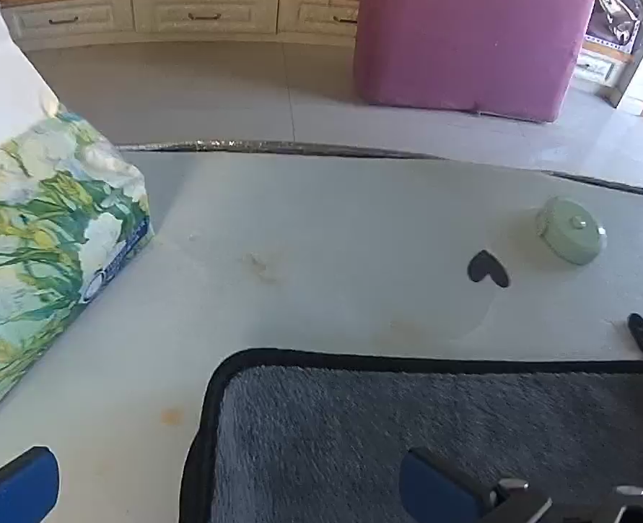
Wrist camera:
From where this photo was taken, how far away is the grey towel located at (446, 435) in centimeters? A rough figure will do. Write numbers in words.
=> Twenty-three centimetres
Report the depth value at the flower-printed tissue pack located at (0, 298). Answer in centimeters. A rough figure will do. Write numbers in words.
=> Nineteen centimetres
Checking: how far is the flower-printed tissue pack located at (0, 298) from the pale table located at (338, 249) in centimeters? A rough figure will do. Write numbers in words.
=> Eighteen centimetres
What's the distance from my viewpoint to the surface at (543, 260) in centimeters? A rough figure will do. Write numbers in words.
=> Thirty-two centimetres
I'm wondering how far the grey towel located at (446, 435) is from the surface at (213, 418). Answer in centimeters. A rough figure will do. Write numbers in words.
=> Ten centimetres
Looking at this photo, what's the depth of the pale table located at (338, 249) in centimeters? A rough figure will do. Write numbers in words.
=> Thirty centimetres
